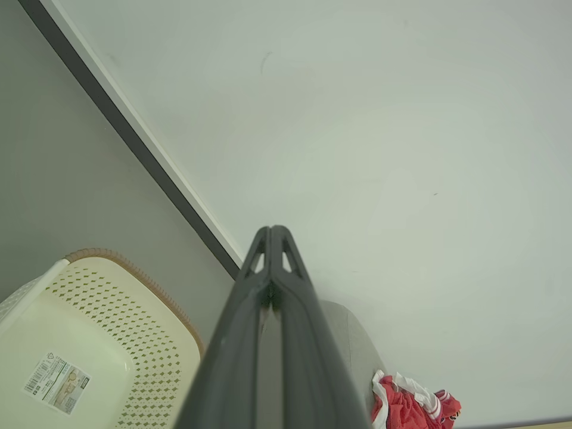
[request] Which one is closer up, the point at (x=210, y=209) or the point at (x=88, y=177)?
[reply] the point at (x=88, y=177)
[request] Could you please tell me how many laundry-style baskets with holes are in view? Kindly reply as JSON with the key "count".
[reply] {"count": 1}
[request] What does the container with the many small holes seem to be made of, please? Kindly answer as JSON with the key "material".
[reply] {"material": "plastic"}
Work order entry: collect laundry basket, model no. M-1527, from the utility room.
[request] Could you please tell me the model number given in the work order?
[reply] Model no. M-1527
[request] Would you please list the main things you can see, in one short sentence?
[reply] I can see a cream basket with a label, some red and white fabric, a rounded grey object, a dark strip, a pale surface and the gripper.
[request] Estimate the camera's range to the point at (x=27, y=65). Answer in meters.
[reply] 0.477 metres
